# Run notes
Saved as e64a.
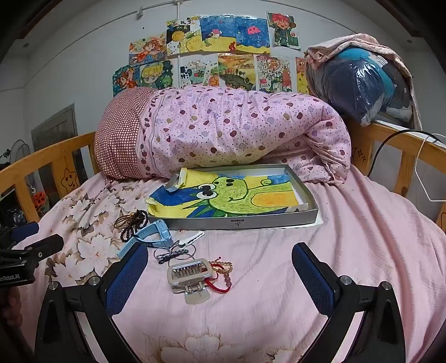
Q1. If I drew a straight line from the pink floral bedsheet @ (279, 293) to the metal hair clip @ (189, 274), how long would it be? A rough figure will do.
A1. approximately 12 cm

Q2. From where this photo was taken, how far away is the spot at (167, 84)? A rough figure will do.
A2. approximately 97 cm

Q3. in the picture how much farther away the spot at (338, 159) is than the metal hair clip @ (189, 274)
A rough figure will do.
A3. approximately 19 cm

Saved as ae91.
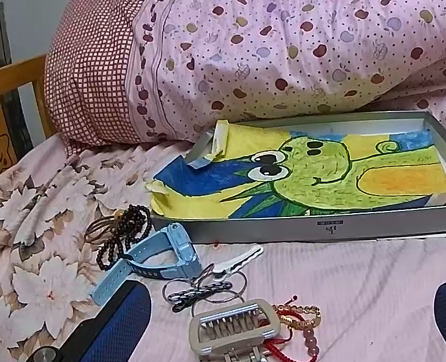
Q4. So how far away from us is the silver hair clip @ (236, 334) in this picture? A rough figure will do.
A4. approximately 20 cm

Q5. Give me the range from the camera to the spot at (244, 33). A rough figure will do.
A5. approximately 47 cm

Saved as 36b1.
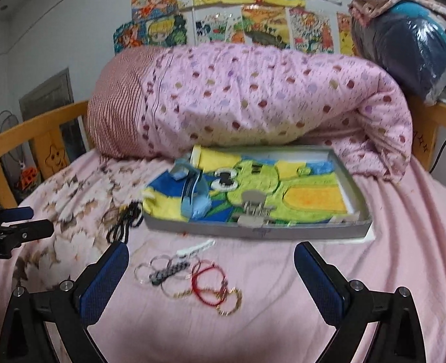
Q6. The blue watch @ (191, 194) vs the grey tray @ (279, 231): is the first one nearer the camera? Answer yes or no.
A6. no

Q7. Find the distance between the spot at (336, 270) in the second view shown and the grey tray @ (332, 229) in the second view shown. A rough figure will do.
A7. approximately 4 cm

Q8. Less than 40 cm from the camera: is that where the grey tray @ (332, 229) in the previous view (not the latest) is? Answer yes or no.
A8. yes

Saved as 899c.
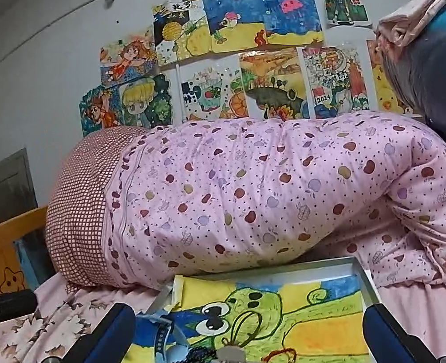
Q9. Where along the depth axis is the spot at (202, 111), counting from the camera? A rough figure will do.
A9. approximately 115 cm

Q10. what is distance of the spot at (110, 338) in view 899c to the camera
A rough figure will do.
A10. approximately 8 cm

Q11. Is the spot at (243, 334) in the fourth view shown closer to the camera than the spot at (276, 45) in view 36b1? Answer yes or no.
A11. yes

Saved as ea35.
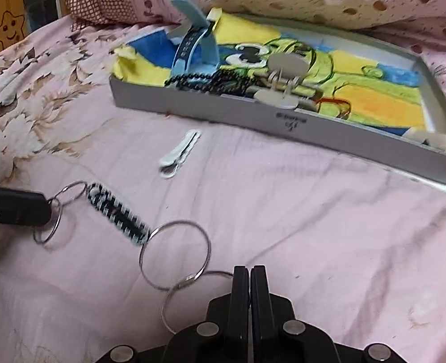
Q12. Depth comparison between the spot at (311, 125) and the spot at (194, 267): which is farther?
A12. the spot at (311, 125)

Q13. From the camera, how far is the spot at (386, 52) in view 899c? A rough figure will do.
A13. approximately 51 cm

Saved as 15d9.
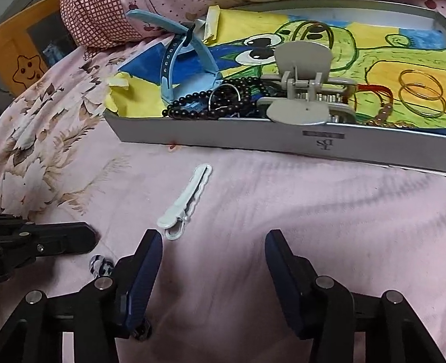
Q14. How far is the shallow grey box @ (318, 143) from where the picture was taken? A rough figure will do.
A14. approximately 13 cm

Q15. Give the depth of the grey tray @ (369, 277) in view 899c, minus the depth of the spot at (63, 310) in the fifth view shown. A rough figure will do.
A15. 21 cm

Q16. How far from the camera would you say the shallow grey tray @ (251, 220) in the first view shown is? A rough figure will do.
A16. approximately 31 cm

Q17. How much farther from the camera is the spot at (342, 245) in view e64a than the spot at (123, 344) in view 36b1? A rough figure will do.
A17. 10 cm

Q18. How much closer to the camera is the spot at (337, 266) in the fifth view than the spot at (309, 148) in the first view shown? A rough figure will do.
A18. 35 cm

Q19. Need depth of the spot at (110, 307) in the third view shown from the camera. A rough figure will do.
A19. approximately 17 cm

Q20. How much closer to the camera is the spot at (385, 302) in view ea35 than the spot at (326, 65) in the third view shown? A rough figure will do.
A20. 21 cm

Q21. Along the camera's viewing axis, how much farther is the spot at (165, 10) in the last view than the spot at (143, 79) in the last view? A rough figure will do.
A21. approximately 6 cm

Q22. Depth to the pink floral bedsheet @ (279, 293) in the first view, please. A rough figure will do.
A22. approximately 19 cm

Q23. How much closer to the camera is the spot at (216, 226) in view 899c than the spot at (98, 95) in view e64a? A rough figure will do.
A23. 51 cm

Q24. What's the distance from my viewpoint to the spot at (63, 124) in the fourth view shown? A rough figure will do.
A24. approximately 125 cm

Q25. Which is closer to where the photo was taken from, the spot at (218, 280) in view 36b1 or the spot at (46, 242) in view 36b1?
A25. the spot at (218, 280) in view 36b1

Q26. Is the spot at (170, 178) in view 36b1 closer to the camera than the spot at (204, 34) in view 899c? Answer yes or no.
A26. yes

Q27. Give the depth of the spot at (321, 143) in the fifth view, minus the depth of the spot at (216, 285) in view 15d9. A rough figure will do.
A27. 10 cm

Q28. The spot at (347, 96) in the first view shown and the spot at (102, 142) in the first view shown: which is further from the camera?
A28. the spot at (102, 142) in the first view shown

